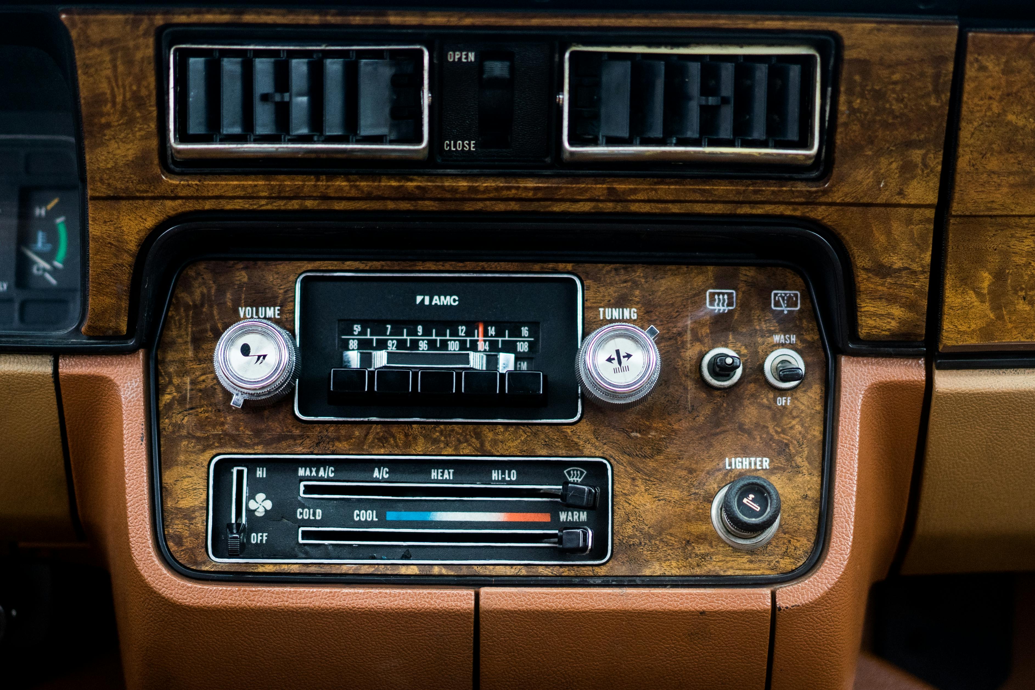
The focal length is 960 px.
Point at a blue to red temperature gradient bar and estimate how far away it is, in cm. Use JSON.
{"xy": [462, 516], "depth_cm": 37.6}
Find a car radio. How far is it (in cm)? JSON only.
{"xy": [438, 346], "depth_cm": 38.0}
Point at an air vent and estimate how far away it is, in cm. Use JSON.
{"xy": [299, 101], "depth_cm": 35.6}
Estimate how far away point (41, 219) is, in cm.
42.1
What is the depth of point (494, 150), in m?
0.365
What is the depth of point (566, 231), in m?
0.377
